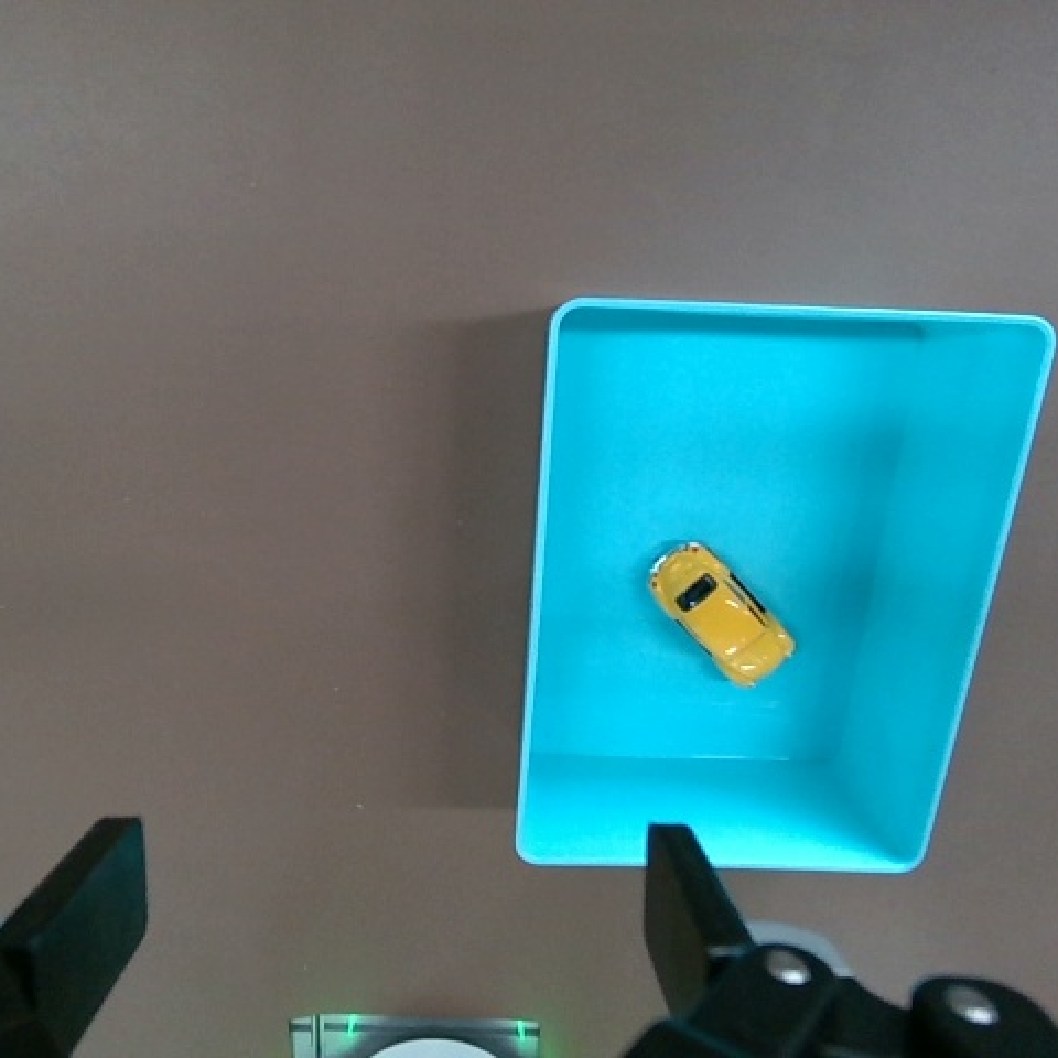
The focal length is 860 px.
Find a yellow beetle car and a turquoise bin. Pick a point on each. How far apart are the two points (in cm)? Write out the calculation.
Yellow beetle car: pixel (697, 589), depth: about 52.2 cm
Turquoise bin: pixel (838, 450), depth: about 52.4 cm
Difference in the image plane: about 12.3 cm
Depth difference = 52.4 - 52.2 = 0.2 cm
Straight-line distance = sqrt(difference in the image plane^2 + depth difference^2) = sqrt(12.3^2 + 0.2^2) = 12.3 cm
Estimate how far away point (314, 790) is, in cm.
60.1
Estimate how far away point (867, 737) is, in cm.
54.6
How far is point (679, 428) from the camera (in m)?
0.521
